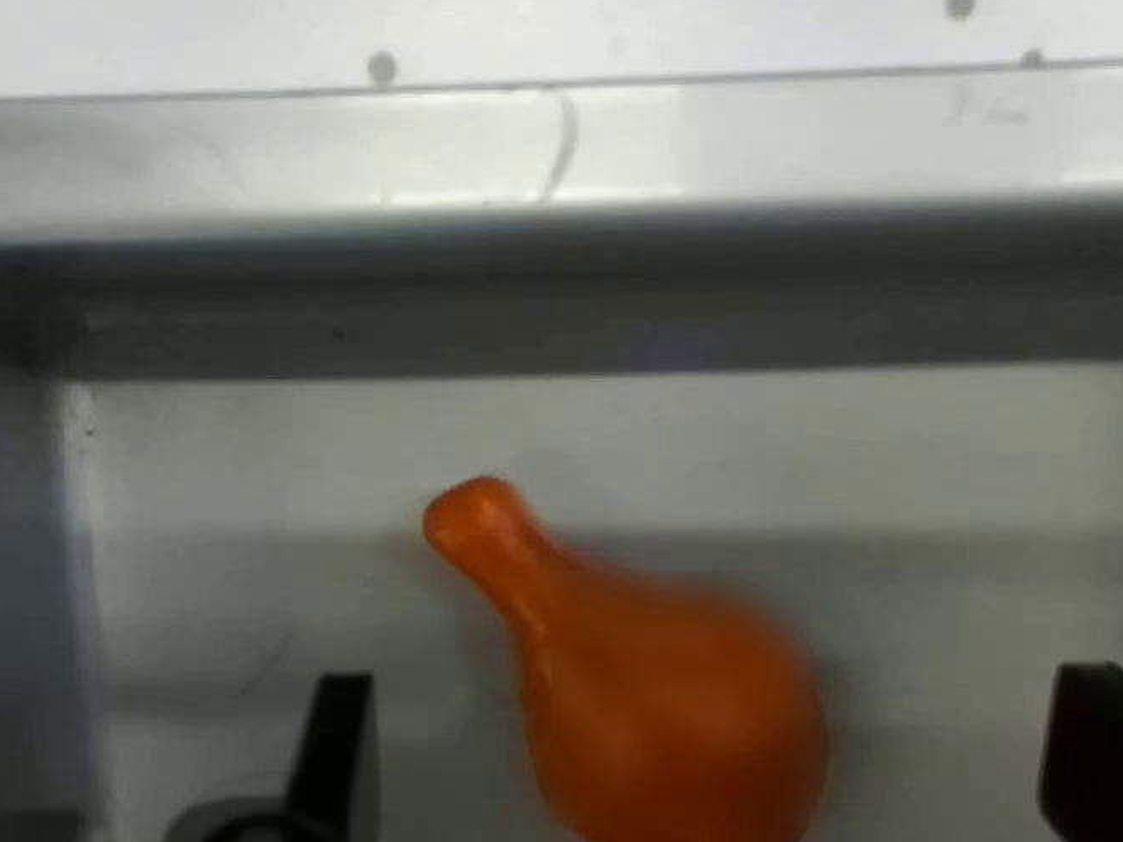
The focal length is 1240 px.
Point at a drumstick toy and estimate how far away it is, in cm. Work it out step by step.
Pixel: (668, 716)
Edge pixels: (548, 807), (661, 577)
Span in pixels = sqrt((661 - 548)**2 + (807 - 577)**2) = 256 px
Physical span ~ 3.7 cm
Distance from the camera = focal length * physical span / span in pixels = 1240 * 3.7 / 256 = 17.9 cm
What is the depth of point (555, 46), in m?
0.181
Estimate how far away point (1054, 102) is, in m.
0.122
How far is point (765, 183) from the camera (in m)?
0.129
